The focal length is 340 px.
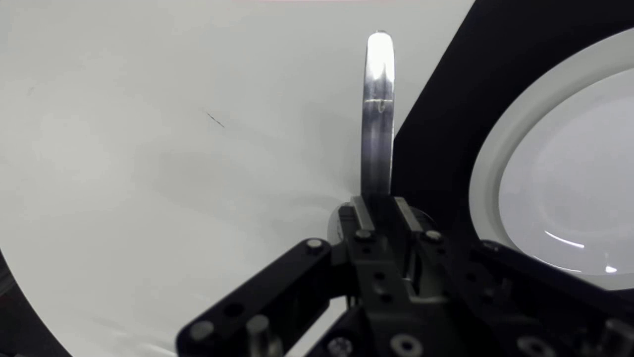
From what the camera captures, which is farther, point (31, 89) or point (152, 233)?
point (152, 233)

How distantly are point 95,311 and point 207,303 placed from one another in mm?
205

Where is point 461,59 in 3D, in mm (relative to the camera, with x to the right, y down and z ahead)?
(118, -93, 267)

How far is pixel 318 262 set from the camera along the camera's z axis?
113mm

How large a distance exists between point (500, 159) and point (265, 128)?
0.207 metres

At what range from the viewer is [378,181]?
0.552 ft

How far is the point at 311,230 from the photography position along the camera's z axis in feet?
1.253

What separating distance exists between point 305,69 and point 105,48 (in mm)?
188

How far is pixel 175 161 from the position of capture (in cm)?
36.4

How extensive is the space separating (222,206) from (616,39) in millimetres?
365

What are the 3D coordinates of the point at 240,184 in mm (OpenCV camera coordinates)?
(-77, 7, 365)

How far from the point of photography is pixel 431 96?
0.285 metres

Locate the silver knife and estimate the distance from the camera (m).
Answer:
(377, 144), 0.165 m

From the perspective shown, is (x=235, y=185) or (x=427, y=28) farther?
(x=235, y=185)

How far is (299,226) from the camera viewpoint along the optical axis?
38.2 centimetres

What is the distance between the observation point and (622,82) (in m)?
0.236

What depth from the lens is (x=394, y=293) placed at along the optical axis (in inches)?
3.52

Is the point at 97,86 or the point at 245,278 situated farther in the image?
the point at 245,278
